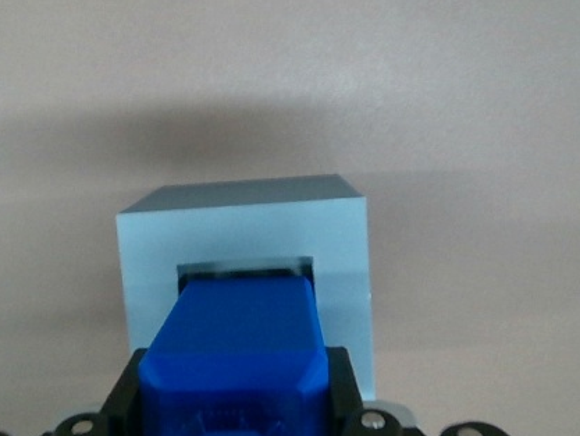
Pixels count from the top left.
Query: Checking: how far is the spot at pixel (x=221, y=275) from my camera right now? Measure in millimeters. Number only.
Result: 198
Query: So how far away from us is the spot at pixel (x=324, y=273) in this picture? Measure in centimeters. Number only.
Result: 19.9
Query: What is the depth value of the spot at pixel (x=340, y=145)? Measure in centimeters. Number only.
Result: 26.8
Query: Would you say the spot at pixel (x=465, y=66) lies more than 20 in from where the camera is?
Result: no
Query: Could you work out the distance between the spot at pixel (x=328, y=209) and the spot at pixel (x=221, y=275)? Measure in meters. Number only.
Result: 0.046
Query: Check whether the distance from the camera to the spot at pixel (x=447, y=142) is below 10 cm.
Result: no
